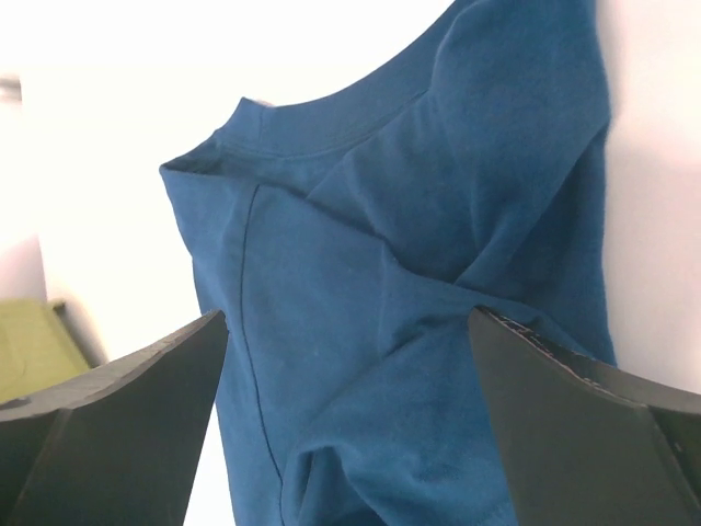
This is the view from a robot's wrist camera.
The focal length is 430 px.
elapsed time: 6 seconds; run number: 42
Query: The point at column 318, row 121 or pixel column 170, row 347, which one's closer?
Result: pixel column 170, row 347
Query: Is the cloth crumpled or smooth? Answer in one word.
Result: Crumpled
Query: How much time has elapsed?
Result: 6 seconds have elapsed.
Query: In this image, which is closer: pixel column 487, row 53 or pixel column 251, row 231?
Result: pixel column 487, row 53
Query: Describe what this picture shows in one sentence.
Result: A crumpled blue piece of fabric with visible seams lies on a white surface between two dark gripper fingers, with a yellow-green object at the left edge.
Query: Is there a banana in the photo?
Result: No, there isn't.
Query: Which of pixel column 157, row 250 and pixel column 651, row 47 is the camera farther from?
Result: pixel column 157, row 250
